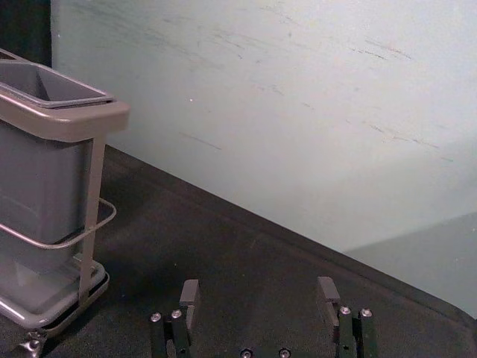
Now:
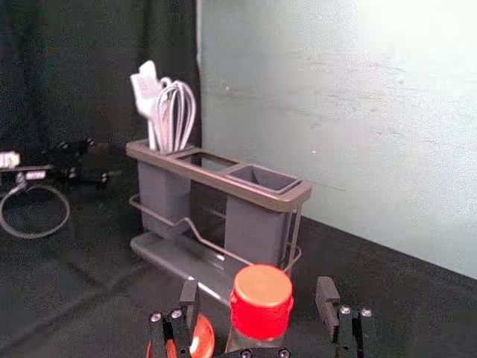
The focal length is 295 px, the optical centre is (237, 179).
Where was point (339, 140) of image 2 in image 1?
[219, 90]
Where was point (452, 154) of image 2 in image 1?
[324, 121]
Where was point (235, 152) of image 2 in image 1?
[96, 88]
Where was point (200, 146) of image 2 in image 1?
hidden
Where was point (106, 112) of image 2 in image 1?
out of view
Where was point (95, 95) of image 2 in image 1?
out of view
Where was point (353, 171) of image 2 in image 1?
[230, 128]
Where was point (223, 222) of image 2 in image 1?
hidden
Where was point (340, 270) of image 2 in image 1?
[188, 237]
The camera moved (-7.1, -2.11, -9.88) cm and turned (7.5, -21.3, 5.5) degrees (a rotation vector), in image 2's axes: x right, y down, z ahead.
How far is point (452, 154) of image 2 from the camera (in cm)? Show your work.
Same point in image 1: (324, 121)
Lens distortion: small
Corrected for the turn = (324, 121) rotated by (-7.5, 21.3, -5.5) degrees = (456, 138)
Parallax in y = 138 - 154 = -16 px
Pixels from centre = 138 - 179 = -41 px
Depth = (focal length · move down - pixels from centre · move ahead) / parallax = (295 · (-2.11) - (-41) · (-9.88)) / (-16) = (-622.45 - 405.08) / (-16) = -1027.53 / (-16) = 64.2 cm
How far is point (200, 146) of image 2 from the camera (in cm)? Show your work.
Same point in image 1: hidden, so can't triangulate
Depth by eye ≈ 104.7 cm
